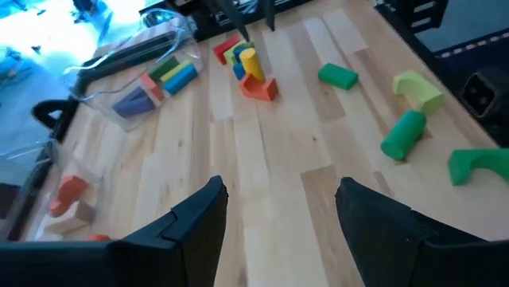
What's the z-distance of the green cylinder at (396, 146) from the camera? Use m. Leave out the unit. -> 0.308
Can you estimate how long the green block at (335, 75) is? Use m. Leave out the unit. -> 0.064
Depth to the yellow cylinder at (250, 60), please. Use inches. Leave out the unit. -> 17.6
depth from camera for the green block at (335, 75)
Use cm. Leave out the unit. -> 41.9
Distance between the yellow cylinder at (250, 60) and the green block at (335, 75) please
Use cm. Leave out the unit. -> 14.6
